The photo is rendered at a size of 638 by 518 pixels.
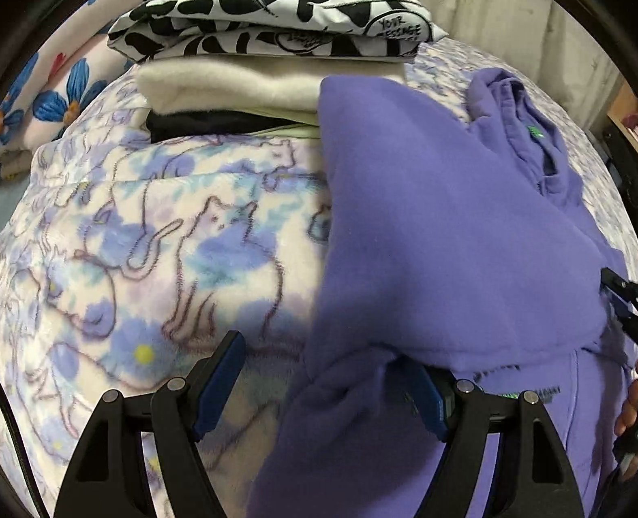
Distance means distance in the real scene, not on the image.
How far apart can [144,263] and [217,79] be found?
160 mm

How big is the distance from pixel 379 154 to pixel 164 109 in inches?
8.60

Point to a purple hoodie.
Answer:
[433,238]

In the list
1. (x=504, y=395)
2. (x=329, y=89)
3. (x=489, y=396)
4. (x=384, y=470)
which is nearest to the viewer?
(x=489, y=396)

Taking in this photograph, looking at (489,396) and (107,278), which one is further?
(107,278)

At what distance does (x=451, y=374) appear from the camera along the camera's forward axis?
75 mm

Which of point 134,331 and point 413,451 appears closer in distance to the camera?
point 413,451

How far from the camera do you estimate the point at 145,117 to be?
8.49 inches

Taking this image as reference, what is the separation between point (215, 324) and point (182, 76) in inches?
8.11

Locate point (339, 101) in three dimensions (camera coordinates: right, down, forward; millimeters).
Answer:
(14, -105, 141)

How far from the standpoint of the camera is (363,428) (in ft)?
0.296

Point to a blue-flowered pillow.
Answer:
(56,101)

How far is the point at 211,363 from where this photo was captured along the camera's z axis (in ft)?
0.265

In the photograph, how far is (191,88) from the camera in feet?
0.537

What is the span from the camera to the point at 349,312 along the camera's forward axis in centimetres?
10.0

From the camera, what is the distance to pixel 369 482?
7.8cm

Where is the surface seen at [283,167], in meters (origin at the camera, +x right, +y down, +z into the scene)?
(-0.028, -0.071, 0.184)

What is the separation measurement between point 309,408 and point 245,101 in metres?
0.229

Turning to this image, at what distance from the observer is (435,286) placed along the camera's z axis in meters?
0.094
